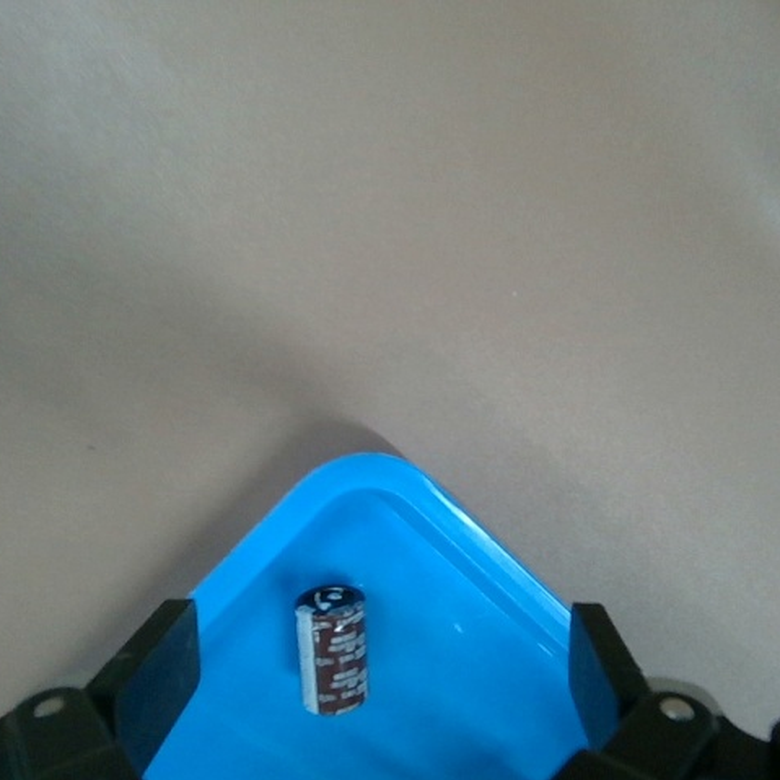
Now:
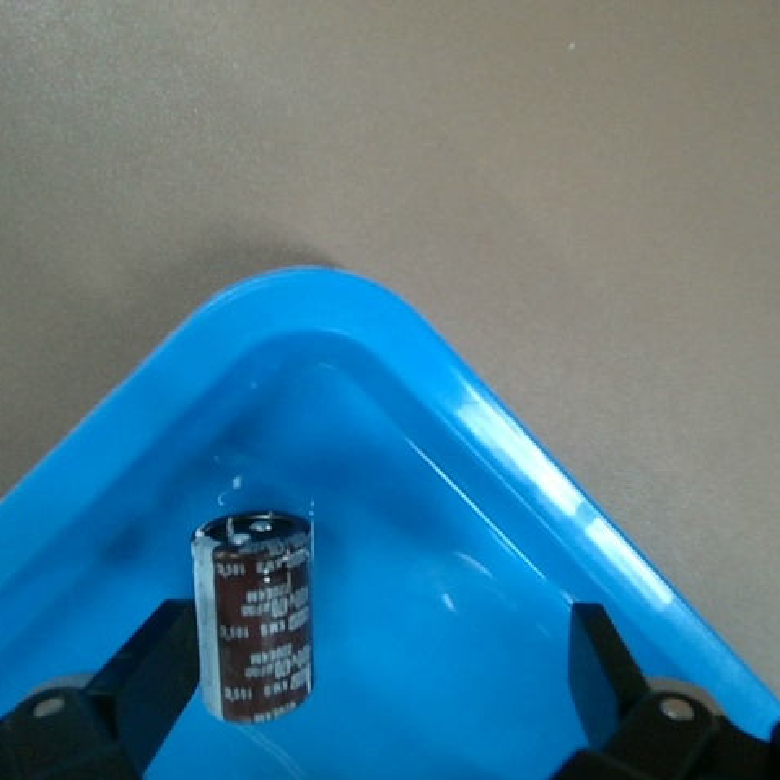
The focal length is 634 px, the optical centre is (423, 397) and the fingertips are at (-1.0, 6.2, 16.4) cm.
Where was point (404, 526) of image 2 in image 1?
[427, 594]
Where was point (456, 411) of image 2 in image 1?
[454, 531]
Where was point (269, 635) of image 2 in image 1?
[344, 663]
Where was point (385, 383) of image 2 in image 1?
[410, 512]
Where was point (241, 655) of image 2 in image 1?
[329, 675]
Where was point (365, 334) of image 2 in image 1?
[398, 489]
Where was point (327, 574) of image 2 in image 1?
[377, 624]
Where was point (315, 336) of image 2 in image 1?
[368, 490]
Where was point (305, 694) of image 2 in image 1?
[364, 697]
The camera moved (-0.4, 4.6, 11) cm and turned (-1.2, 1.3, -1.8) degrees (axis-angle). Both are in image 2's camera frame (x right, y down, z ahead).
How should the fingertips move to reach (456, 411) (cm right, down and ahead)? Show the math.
In image 1: (454, 531)
Lens distortion: small
Without the rotation = (454, 531) rotated by (1.2, -1.3, 1.8) degrees = (436, 518)
Disparity in y = 518 - 411 = 107 px
Pixels from centre = 518 - 397 = 121 px
Depth = (focal length * move down - pixels from centre * move ahead) / disparity = (634 * 4.6 - 121 * 11) / 107 = (2916.4 - 1331) / 107 = 1585.4 / 107 = 14.8 cm
Right of the camera = (x - centre x) * depth / focal length = (456 - 423) * 14.8 / 634 = 0.8 cm
Down from the camera = (y - centre y) * depth / focal length = (411 - 397) * 14.8 / 634 = 0.3 cm
Offset = (right, down, depth) - fingertips = (0.8, 0.3, 14.8) - (-1.0, 6.2, 16.4) = (1.8, -5.9, -1.6) cm
Would the fingertips close on that exact spot? no
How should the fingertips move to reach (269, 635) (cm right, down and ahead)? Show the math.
In image 1: (344, 663)
Lens distortion: small
Without the rotation = (344, 663) rotated by (1.2, -1.3, 1.8) degrees = (322, 646)
Disparity in x = 322 - 269 = 53 px
Pixels from centre = 322 - 423 = -101 px
Depth = (focal length * move right - pixels from centre * move ahead) / disparity = (634 * (-0.4) - (-101) * 11) / 53 = (-253.6 - (-1111)) / 53 = 857.4 / 53 = 16.2 cm
Right of the camera = (x - centre x) * depth / focal length = (269 - 423) * 16.2 / 634 = -3.9 cm
Down from the camera = (y - centre y) * depth / focal length = (635 - 397) * 16.2 / 634 = 6.1 cm
Offset = (right, down, depth) - fingertips = (-3.9, 6.1, 16.2) - (-1.0, 6.2, 16.4) = (-2.9, -0.1, -0.2) cm
Would the fingertips close on that exact spot? maybe
